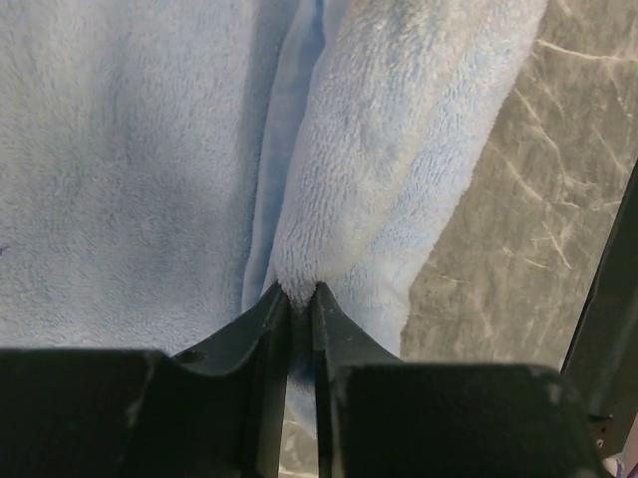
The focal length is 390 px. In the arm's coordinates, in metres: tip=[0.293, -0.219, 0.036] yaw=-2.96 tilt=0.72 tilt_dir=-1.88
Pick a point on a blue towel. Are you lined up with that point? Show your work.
Blue towel: pixel (202, 151)
Going straight down, the gripper lands at: (302, 287)
Gap right in the picture ~ -0.032 m
Gap up in the picture ~ 0.050 m
Picture right, in the arm's axes = (cos(yaw), sin(yaw)) = (cos(-2.96), sin(-2.96)) = (-0.984, -0.181)
Picture up, in the arm's axes = (-sin(yaw), cos(yaw)) = (0.181, -0.984)
Move = gap right * picture right + gap up * picture up = -0.032 * (-0.984, -0.181) + 0.050 * (0.181, -0.984) = (0.041, -0.043) m
Target = tip + move = (0.293, -0.219) + (0.041, -0.043) = (0.334, -0.262) m
Length of the move = sqrt(0.041**2 + (-0.043)**2) = 0.059 m
Lined up (within 0.02 m)? 0.059 >= 0.02, so no
